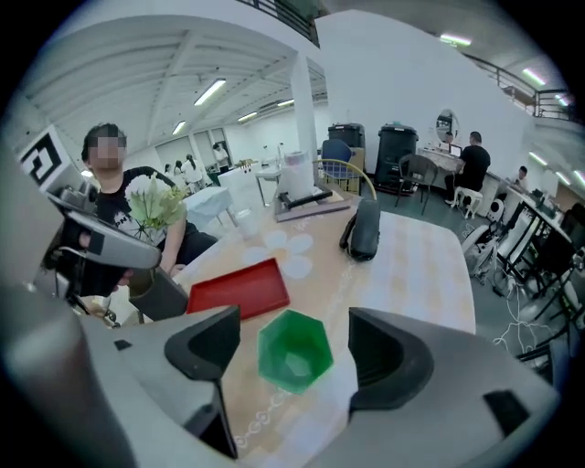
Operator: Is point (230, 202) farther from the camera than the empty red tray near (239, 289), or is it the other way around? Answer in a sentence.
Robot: Out of point (230, 202) and the empty red tray near (239, 289), the one further from the camera is point (230, 202).
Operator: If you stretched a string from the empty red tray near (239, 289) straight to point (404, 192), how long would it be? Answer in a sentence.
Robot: The real-world distance between the empty red tray near (239, 289) and point (404, 192) is approximately 2.51 meters.
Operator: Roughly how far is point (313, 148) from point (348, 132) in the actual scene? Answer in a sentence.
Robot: In the real scene, point (313, 148) and point (348, 132) are separated by 0.61 meters, point to point.
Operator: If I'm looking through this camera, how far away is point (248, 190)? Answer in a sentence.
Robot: Point (248, 190) is at a depth of 3.49 meters.
